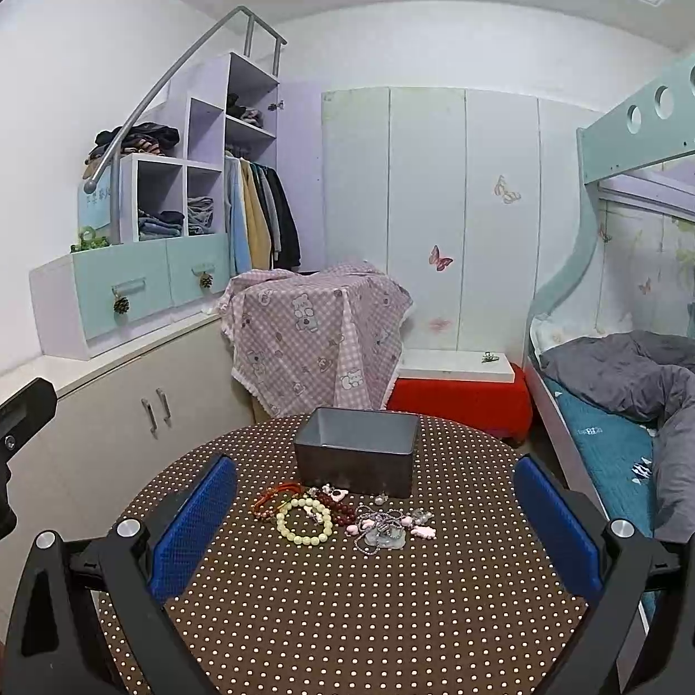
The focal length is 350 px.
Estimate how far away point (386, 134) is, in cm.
151.9
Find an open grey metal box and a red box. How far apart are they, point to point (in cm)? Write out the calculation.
Open grey metal box: pixel (357, 452), depth ≈ 38.4 cm
Red box: pixel (460, 401), depth ≈ 156.6 cm
Gap in the image plane ≈ 42.7 cm
Depth gap = 156.6 − 38.4 = 118.2 cm
Distance = √(gap in the image plane² + depth gap²) = √(42.7² + 118.2²) = 125.7 cm
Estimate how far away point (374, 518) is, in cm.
35.5
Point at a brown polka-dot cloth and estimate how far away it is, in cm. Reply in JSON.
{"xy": [376, 623], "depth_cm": 23.5}
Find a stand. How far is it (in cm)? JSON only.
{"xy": [314, 331], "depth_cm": 117.0}
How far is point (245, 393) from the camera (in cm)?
133.8
